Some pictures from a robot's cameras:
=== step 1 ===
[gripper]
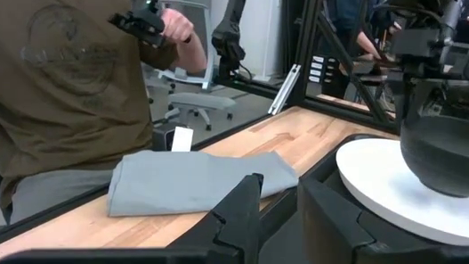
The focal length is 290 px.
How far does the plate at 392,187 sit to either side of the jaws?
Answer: Roughly 7.5 inches to the right.
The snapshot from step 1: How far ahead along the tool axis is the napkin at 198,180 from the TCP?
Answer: I'd say 10.3 inches.
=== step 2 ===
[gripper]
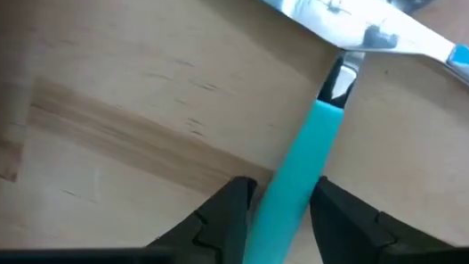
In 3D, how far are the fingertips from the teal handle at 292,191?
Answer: I'd put it at 0.8 inches.
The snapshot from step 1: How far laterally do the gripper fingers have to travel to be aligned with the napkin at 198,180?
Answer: About 3.6 inches to the left, I think.
